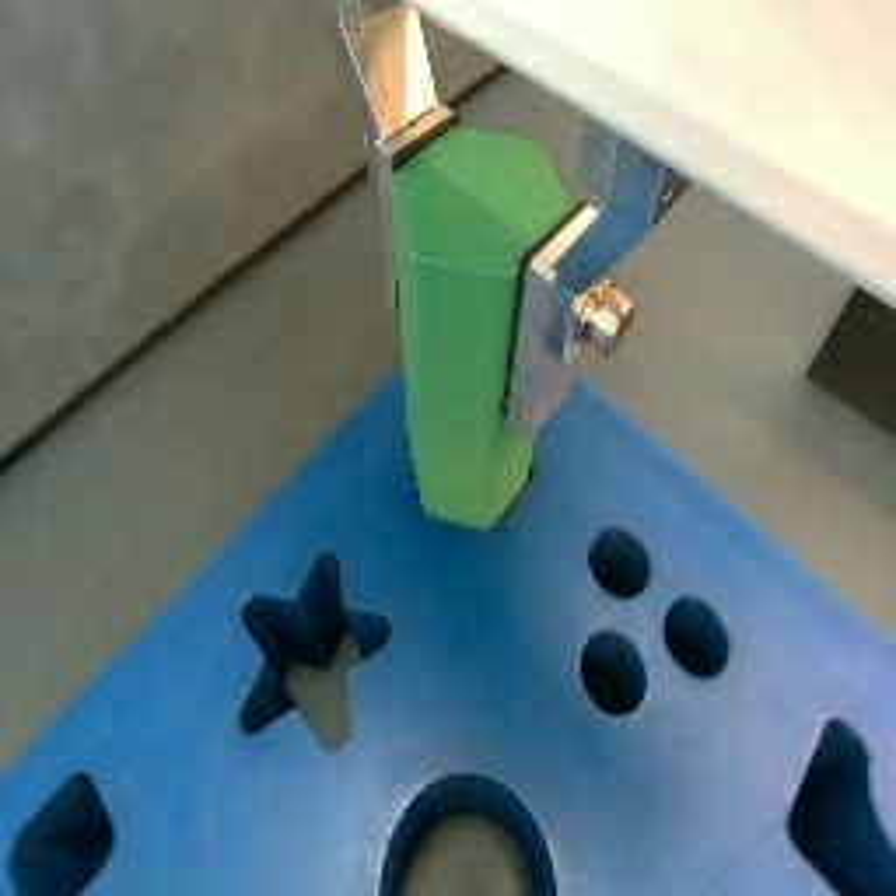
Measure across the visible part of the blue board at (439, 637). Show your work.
True size ~ 21.7 cm
Edges: (138, 637), (883, 637)
Size in the image = 883 - 138 = 745 px
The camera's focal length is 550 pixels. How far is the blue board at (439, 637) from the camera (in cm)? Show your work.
Depth = focal length * true size / size in the image = 550 * 21.7 / 745 = 16.0 cm
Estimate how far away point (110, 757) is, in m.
0.148
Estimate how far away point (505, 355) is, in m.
0.126
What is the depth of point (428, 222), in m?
0.121
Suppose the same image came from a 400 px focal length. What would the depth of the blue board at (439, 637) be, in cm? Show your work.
Depth = focal length * true size / size in the image = 400 * 21.7 / 745 = 11.7 cm
